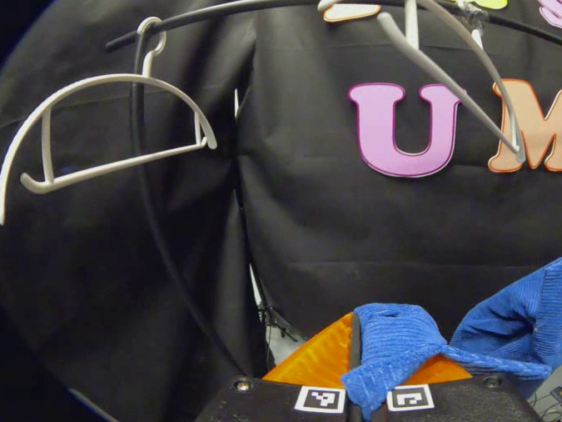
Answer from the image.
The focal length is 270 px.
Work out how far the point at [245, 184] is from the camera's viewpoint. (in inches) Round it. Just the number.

31

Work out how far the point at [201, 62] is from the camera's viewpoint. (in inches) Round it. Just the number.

22

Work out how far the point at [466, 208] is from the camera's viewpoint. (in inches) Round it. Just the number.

24

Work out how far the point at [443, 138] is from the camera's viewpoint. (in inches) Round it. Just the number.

22

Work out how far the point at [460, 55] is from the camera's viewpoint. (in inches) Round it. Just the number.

18

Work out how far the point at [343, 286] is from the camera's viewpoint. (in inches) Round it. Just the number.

32

